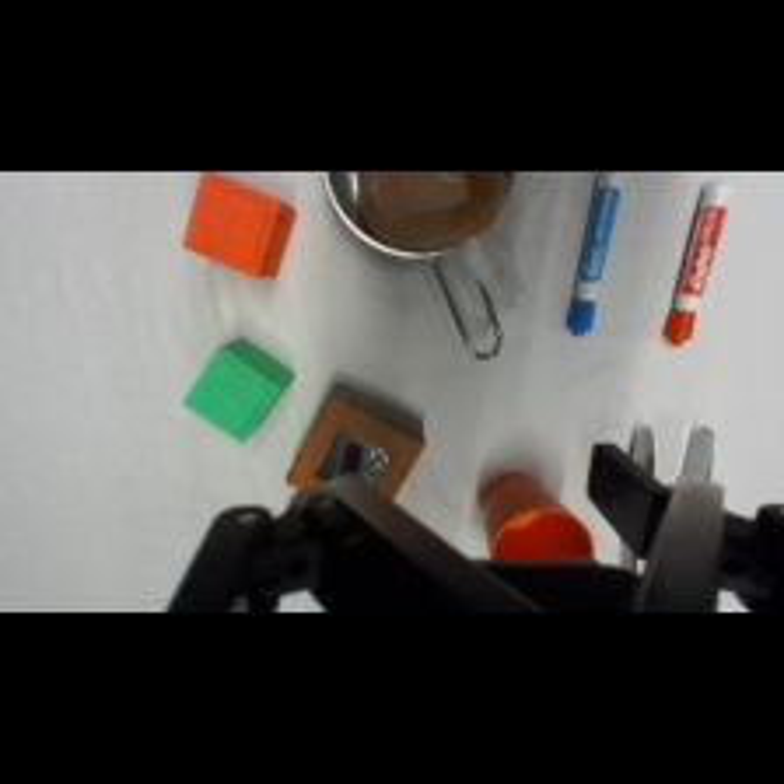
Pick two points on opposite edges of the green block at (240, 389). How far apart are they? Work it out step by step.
True size ~ 5.7 cm
Endpoints: (208, 367), (272, 410)
Size in pixels = sqrt((272 - 208)**2 + (410 - 367)**2) = 77 px
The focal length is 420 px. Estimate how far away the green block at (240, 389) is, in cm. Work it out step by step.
Distance from the camera = focal length * true size / size in pixels = 420 * 5.7 / 77 = 31.1 cm
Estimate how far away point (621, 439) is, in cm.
39.1
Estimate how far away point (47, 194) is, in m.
0.336
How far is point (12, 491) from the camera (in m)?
0.399
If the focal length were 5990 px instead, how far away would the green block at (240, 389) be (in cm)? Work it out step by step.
Distance from the camera = focal length * true size / size in pixels = 5990 * 5.7 / 77 = 443.4 cm
